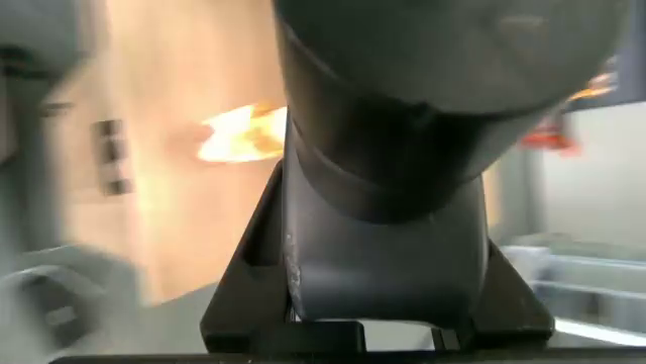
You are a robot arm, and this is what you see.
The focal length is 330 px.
sensor-to-point (213,176) distance ... 19.7 in.
distance camera to point (185,159) ... 18.4 in.
point (300,216) to point (213,176) straight line ... 18.2 in.
point (118,107) distance from lens ... 15.9 in.
3D dist point (185,159) to point (118,107) ... 4.1 in.
camera-to-point (115,90) distance ... 15.8 in.
